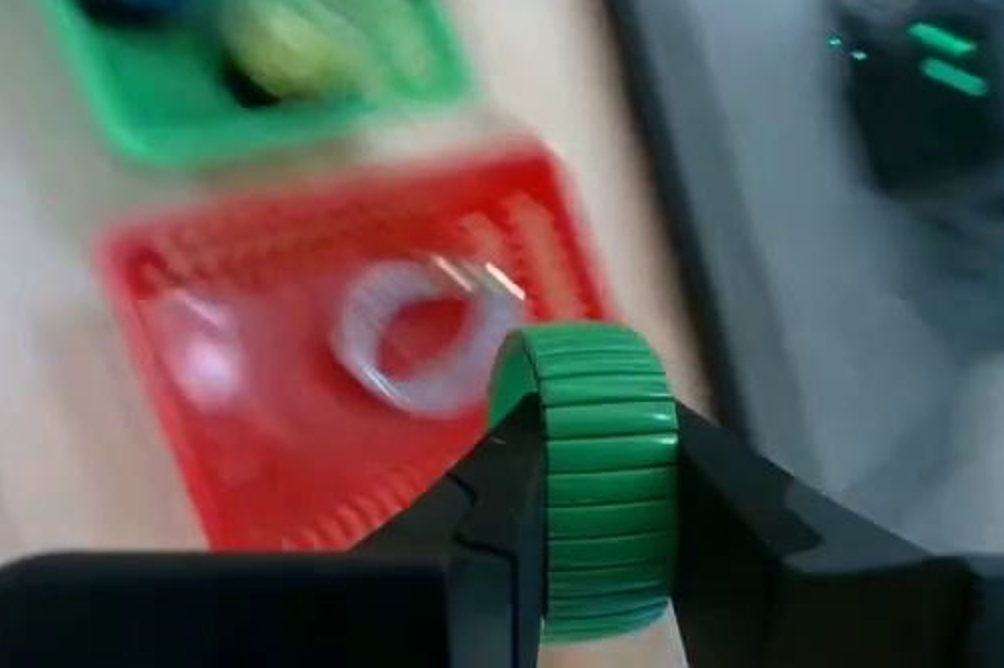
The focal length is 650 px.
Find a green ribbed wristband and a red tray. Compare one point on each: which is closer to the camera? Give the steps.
Green ribbed wristband: pixel (585, 365), depth ~ 9.4 cm
Red tray: pixel (327, 479), depth ~ 22.8 cm
Compare the depths: 9.4 < 22.8
Closer to the camera: green ribbed wristband
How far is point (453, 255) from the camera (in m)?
0.269
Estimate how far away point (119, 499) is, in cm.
19.1
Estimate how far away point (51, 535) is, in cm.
18.0
